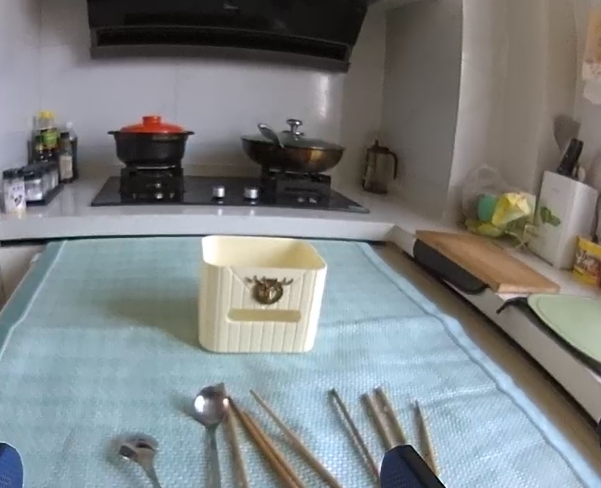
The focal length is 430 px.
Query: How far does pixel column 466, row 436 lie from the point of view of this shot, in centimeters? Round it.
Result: 46
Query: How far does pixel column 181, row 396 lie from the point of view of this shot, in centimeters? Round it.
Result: 46
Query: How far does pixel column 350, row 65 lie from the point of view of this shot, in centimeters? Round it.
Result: 158
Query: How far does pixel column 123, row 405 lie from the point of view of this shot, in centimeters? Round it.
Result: 42
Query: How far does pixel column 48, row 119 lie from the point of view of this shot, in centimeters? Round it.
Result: 120
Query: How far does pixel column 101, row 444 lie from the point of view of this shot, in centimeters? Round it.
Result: 36
